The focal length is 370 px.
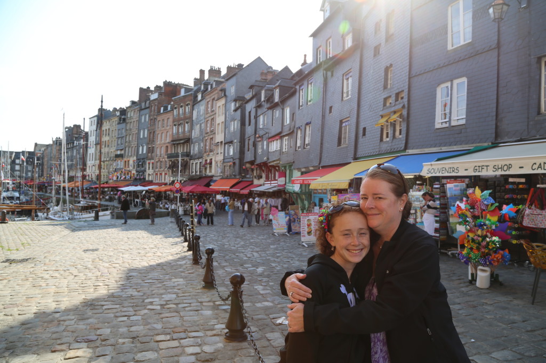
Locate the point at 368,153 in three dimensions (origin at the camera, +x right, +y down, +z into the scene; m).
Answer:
(4.55, -1.34, 17.58)

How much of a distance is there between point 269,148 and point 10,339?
29.7m

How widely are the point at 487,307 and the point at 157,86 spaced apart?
71109mm

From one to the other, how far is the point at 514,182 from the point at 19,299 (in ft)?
39.8

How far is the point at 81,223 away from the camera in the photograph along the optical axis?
24.4m

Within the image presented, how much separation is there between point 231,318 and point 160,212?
2771 centimetres

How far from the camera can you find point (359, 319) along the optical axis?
1870 mm

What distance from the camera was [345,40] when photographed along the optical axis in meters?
20.9

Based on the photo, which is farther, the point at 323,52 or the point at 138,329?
the point at 323,52

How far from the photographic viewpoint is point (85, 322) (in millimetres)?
5445

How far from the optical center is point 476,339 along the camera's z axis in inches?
186

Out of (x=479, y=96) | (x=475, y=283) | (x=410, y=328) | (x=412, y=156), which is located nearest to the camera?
(x=410, y=328)

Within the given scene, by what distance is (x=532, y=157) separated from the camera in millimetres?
7547

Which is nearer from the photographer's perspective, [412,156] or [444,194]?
[444,194]

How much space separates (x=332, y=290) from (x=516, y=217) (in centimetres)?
947

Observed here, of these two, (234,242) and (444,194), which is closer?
(444,194)

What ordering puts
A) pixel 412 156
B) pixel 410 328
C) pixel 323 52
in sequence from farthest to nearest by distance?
pixel 323 52 → pixel 412 156 → pixel 410 328

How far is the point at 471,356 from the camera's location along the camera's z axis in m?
4.22

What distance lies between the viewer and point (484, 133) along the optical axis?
11.5 meters

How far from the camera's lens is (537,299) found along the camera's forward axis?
20.9ft

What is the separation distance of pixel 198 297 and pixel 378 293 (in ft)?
17.9

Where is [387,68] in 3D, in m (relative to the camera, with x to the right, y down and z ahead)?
(5.17, -5.10, 16.55)

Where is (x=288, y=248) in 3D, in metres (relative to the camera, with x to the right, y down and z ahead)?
(0.57, 2.41, 13.21)
